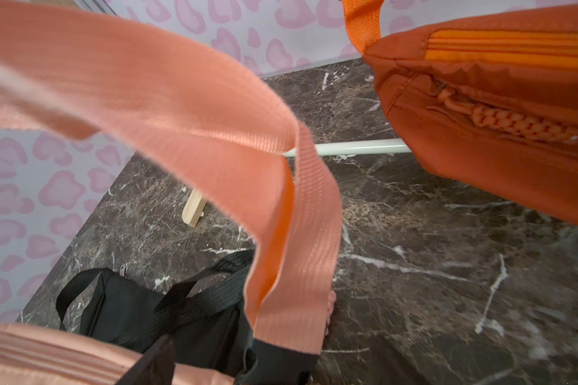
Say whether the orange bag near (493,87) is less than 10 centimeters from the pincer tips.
No
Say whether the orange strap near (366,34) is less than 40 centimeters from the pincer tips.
Yes
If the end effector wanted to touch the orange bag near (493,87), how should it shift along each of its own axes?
13.8 centimeters to the right, 7.9 centimeters up, 10.4 centimeters forward
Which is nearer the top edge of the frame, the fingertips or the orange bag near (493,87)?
The orange bag near (493,87)
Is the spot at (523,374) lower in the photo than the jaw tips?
Yes
